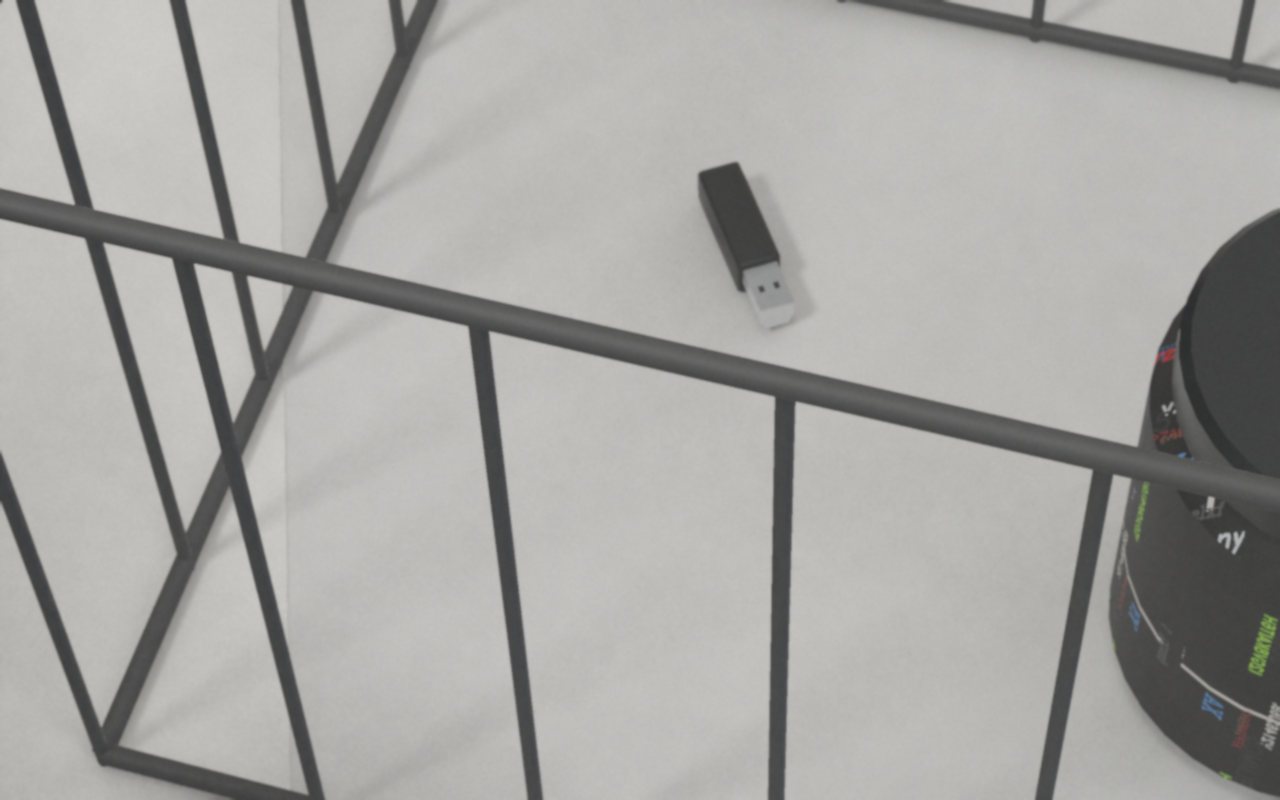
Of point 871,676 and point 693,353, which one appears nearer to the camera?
point 693,353

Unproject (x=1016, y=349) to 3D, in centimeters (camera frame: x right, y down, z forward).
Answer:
(8.4, -1.1, 69.7)

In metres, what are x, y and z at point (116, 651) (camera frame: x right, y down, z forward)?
(-0.110, 0.053, 0.660)

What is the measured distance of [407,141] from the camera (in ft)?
2.408

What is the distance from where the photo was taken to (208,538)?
2.213 ft

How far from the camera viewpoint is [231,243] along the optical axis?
472mm

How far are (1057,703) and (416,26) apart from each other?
0.982 feet

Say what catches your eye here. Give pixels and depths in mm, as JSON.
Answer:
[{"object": "plug", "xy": [745, 241], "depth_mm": 701}]

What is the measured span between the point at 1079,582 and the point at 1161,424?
0.371ft

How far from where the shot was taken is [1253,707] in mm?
604

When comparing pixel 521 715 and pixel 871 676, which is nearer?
pixel 521 715

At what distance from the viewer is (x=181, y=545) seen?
0.660 meters

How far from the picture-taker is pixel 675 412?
2.264ft

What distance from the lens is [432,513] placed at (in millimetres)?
677

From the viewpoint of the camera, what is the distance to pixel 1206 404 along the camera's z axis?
563mm

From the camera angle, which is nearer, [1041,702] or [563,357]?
[1041,702]

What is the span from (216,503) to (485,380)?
209mm
